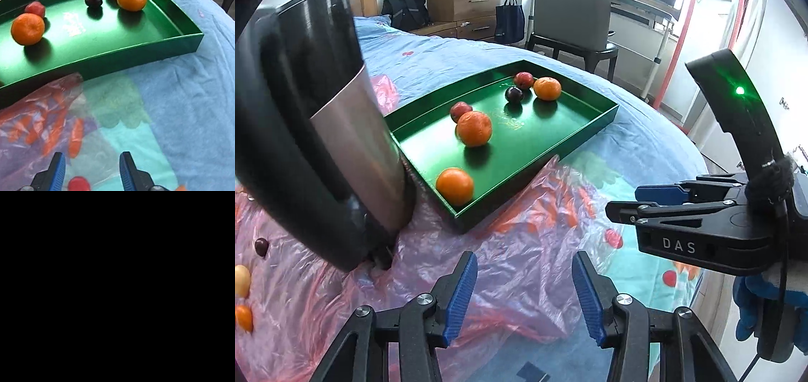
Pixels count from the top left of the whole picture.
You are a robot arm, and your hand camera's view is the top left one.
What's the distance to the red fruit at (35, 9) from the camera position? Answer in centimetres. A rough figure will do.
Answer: 22
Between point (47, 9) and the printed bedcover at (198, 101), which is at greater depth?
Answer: point (47, 9)
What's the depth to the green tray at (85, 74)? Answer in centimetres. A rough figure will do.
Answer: 18
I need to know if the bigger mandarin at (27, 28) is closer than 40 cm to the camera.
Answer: yes
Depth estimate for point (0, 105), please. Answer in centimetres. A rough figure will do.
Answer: 16
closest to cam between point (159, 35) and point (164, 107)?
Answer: point (164, 107)
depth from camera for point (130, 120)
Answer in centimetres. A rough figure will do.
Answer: 17
